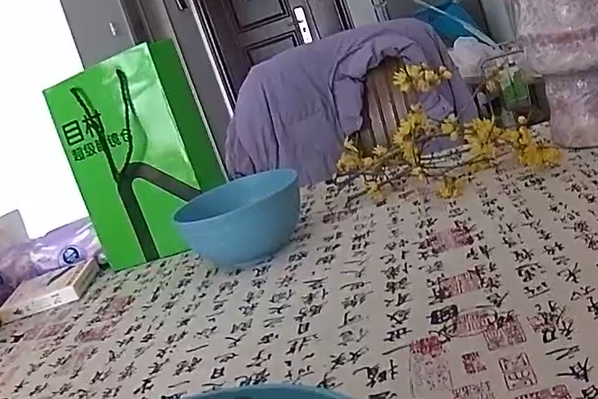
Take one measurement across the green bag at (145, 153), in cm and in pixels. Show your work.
True size ~ 19.4 cm
Endpoints: (76, 181), (206, 130)
Size in the image = sqrt((206 - 76)**2 + (181 - 130)**2) = 140 px
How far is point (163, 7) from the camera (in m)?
4.286
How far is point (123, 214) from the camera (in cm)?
80.9
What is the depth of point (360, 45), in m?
1.354
